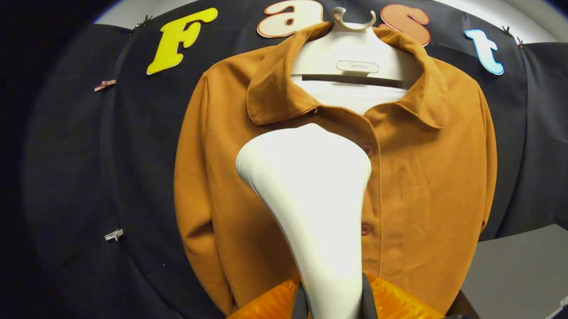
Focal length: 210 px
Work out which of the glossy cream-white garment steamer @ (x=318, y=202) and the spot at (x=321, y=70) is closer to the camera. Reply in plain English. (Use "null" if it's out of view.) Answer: Should be the glossy cream-white garment steamer @ (x=318, y=202).
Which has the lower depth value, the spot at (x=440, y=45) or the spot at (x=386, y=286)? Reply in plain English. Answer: The spot at (x=386, y=286) is nearer the lens.
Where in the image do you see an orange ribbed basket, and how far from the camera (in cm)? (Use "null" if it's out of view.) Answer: null
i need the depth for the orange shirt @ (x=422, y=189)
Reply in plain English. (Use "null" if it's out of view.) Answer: 19.9 centimetres or so.
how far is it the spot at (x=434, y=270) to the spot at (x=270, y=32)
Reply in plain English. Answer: 81.5 centimetres
